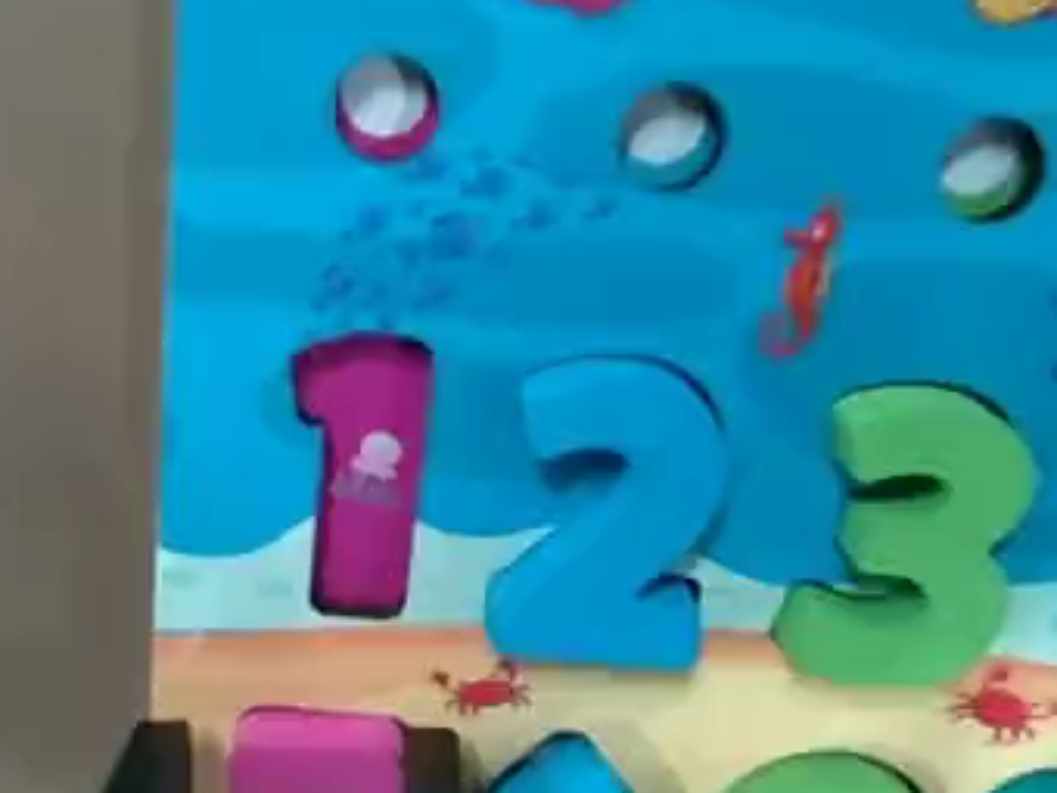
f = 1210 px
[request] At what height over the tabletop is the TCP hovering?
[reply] The drop is 1.6 centimetres.
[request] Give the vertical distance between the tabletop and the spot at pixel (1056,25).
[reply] Its height is 0.0 centimetres.
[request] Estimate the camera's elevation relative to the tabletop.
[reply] It's 14.8 centimetres up.
